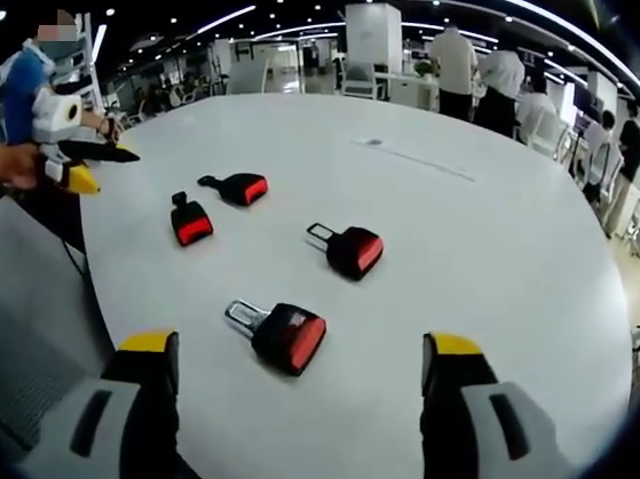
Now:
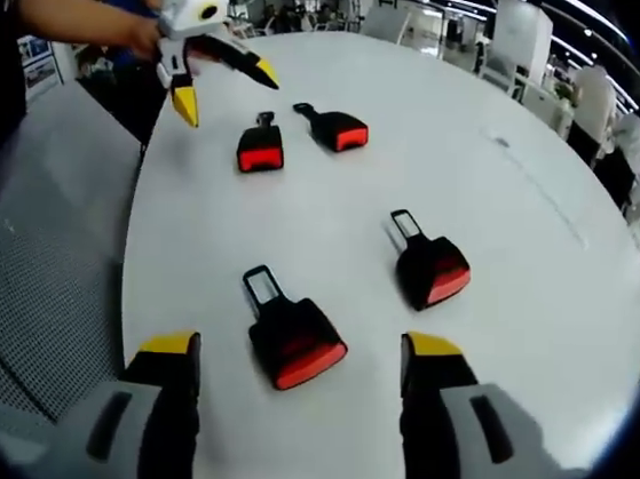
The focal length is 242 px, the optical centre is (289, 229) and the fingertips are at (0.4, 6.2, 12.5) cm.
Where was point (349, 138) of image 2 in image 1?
[254, 191]
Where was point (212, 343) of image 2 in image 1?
[225, 370]
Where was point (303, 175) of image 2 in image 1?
[231, 231]
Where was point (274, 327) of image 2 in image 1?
[266, 327]
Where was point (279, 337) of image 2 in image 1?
[275, 334]
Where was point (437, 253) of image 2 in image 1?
[351, 238]
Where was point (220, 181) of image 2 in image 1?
[168, 257]
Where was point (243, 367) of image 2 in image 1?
[258, 373]
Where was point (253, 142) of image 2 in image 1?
[184, 218]
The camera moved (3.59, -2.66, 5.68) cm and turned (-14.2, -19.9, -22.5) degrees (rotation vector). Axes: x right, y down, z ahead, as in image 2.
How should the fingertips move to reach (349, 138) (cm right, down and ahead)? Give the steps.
Match in image 1: (254, 191)
Lens distortion: too large to triangulate
Depth ≈ 26.3 cm
Right of the camera ≈ 7.0 cm
Down from the camera ≈ -10.6 cm
From the fingertips = (right, down, depth) - fingertips = (7.0, -10.6, 26.3) - (0.4, 6.2, 12.5) = (6.6, -16.8, 13.8) cm
Between the fingers? no
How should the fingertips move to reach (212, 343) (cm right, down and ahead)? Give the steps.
Match in image 1: (225, 370)
Lens distortion: too large to triangulate
Depth ≈ 15.4 cm
Right of the camera ≈ -5.6 cm
Down from the camera ≈ 8.2 cm
From the fingertips = (right, down, depth) - fingertips = (-5.6, 8.2, 15.4) - (0.4, 6.2, 12.5) = (-6.0, 2.0, 2.9) cm
Between the fingers? no
